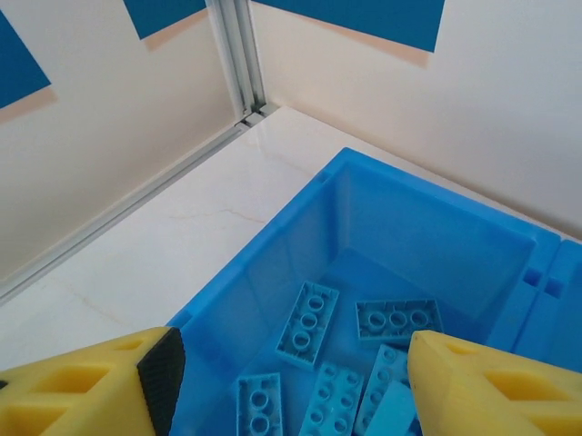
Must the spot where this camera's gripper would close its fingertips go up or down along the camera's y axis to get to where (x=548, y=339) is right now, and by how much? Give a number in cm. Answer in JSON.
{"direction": "down", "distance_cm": 2.6}

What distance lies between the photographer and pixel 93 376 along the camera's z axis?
0.234 feet

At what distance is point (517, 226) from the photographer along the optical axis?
0.702ft

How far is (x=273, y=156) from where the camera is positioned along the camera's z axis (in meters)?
0.45

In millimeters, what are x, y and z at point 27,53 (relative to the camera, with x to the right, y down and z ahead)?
(-247, -156, 334)

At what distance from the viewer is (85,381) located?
0.07 meters

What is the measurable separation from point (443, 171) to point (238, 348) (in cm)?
29.2

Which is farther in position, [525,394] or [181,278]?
[181,278]

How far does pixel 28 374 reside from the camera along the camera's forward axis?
2.59 inches

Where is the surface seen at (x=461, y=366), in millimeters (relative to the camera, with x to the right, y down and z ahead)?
(34, 29, 70)

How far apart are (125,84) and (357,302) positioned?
36.1 centimetres

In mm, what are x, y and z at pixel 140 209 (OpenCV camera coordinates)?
(-173, -10, 414)

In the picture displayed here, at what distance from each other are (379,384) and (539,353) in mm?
110

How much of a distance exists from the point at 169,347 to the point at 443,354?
0.06 m

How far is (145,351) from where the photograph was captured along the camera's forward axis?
0.08 metres

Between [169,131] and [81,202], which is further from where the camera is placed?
[169,131]

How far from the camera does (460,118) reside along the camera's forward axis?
344 mm

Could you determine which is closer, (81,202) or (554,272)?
(554,272)

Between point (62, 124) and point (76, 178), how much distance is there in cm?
7.1

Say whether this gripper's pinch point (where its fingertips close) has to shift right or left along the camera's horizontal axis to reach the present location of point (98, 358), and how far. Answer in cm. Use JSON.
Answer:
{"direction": "left", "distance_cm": 4.0}

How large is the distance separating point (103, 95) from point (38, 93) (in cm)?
6.5

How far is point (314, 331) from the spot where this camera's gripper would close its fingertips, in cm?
19.4

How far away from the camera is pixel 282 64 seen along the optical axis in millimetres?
477

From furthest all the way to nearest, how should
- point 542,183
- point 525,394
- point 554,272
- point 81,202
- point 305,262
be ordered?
point 81,202
point 542,183
point 305,262
point 554,272
point 525,394

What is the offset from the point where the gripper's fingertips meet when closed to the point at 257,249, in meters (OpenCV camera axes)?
(-0.021, -0.014, 0.131)

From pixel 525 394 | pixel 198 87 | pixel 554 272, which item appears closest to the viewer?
pixel 525 394

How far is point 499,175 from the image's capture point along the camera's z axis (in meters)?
0.35
